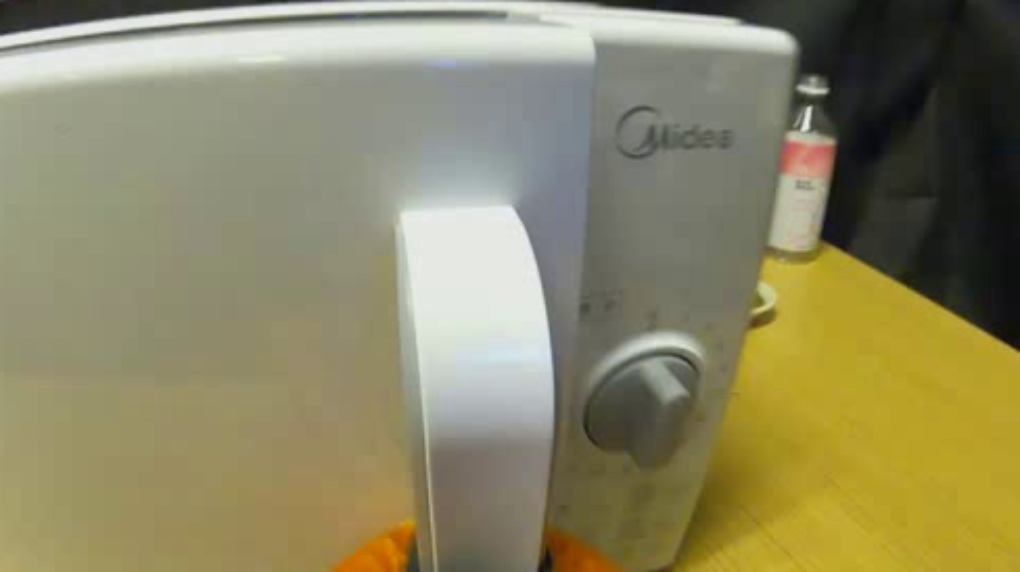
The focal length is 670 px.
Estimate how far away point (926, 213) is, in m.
0.79
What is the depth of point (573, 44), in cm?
10.7
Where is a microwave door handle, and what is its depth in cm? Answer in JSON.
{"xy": [477, 406], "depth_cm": 9.6}
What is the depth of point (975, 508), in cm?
25.7
